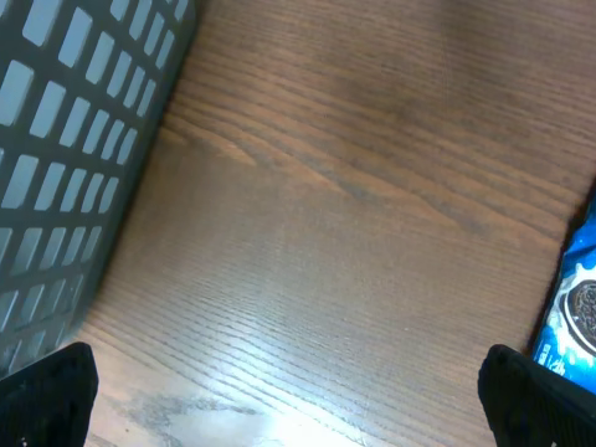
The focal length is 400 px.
How far does point (447, 47) lie from the point of view of this shot, in millimeters? Number only.
309

Which one is more distant from the lens: point (591, 291) or point (234, 155)?
point (234, 155)

How far does point (515, 324) lie from the point of view of this shot, in millimeters? Number only.
296

